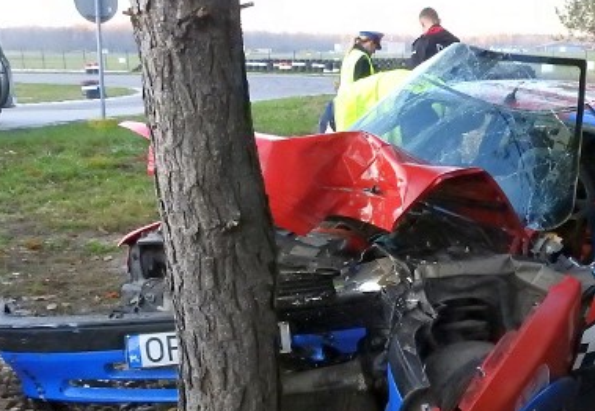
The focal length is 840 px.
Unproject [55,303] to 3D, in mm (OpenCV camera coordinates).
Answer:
(-1533, 626, 5414)

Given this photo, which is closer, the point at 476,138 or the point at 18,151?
the point at 476,138

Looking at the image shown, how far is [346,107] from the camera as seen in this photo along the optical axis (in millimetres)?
6036

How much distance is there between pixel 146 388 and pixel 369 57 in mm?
4786

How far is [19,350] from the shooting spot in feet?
11.1

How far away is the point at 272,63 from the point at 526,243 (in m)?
46.0

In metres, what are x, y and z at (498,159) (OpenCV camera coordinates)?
(0.97, -0.22, 4.02)

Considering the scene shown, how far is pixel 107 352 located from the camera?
131 inches

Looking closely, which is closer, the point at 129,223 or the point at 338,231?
the point at 338,231

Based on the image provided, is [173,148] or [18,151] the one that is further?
[18,151]

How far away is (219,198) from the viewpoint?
272 cm

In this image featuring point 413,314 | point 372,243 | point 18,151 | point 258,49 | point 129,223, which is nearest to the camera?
point 413,314

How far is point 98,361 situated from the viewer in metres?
3.34

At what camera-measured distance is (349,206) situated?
147 inches

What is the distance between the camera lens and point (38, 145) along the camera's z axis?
12274mm

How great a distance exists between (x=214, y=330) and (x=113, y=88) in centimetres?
2616

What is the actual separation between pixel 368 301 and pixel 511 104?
1392 millimetres

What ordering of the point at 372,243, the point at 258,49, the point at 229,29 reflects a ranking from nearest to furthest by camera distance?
the point at 229,29 → the point at 372,243 → the point at 258,49

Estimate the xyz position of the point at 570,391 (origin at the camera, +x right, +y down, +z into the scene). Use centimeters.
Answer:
(102, 69, 305)

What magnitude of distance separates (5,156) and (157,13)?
9426mm

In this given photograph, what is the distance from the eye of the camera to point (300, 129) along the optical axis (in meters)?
15.7

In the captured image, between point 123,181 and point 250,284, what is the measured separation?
7383mm

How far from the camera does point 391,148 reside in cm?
369
